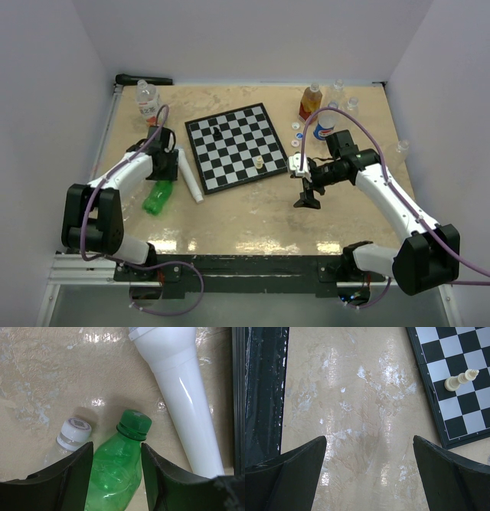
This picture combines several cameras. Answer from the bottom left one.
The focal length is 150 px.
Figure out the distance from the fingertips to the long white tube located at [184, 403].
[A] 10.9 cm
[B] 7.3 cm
B
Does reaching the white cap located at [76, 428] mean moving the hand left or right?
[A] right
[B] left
B
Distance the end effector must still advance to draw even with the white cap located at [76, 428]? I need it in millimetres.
12 mm
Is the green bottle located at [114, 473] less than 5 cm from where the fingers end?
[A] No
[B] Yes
B
